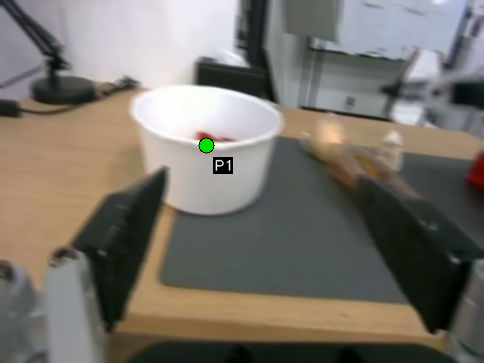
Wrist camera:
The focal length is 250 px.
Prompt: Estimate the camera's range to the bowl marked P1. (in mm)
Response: 289

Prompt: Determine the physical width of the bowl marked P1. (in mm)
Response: 183

